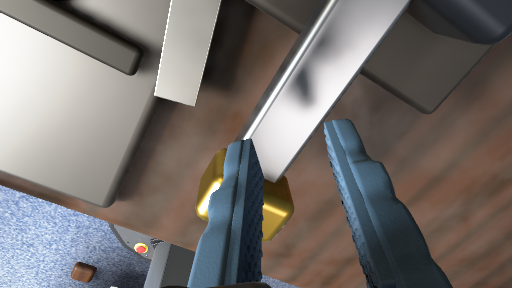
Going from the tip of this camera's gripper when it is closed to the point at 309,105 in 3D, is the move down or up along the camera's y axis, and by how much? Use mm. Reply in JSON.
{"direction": "up", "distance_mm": 26}

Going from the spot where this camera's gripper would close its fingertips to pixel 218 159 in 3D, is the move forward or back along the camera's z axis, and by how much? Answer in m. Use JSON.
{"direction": "forward", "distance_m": 0.037}

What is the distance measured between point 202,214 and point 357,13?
12.9cm

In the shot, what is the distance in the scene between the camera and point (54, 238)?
1.310 m

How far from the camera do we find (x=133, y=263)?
1.414m

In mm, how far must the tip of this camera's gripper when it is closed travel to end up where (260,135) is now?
28

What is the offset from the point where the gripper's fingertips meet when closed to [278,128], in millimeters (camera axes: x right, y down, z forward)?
(11, -14, 24)

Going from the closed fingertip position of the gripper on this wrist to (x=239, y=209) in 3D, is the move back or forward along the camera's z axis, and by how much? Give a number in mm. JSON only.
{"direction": "back", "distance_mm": 43}

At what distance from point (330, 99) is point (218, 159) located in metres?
0.072

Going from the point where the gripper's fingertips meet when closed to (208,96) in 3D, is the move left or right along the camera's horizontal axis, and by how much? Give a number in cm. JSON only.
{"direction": "left", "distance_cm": 3.7}

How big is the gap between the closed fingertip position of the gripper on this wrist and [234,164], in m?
0.023

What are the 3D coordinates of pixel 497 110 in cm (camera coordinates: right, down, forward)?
(19.5, -2.7, 23.8)

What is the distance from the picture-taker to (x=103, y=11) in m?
0.174

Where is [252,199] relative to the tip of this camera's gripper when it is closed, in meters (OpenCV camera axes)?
(-0.003, 0.014, -0.033)

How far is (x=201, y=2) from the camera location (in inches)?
6.74

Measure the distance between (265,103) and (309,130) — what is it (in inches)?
1.15

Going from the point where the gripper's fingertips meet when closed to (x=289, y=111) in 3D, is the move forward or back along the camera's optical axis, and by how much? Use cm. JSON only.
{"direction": "forward", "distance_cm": 2.0}

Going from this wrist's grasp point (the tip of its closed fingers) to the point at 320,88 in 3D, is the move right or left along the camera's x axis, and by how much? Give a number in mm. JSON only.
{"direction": "right", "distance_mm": 32}

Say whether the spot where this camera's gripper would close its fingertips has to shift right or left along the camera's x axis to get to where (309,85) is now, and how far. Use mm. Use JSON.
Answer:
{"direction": "right", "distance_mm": 26}

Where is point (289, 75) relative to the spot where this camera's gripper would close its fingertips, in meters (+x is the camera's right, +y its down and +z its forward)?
(0.015, -0.040, 0.011)
